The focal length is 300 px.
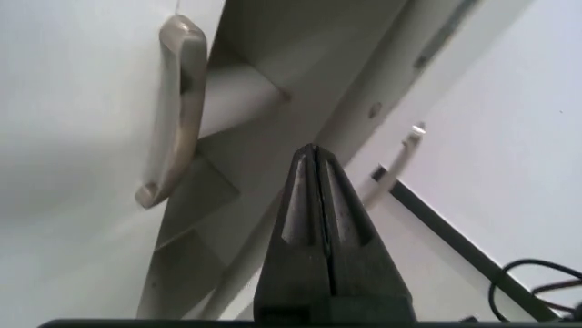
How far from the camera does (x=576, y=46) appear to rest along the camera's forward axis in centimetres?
62.0

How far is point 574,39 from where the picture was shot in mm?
615

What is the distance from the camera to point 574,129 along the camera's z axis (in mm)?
695
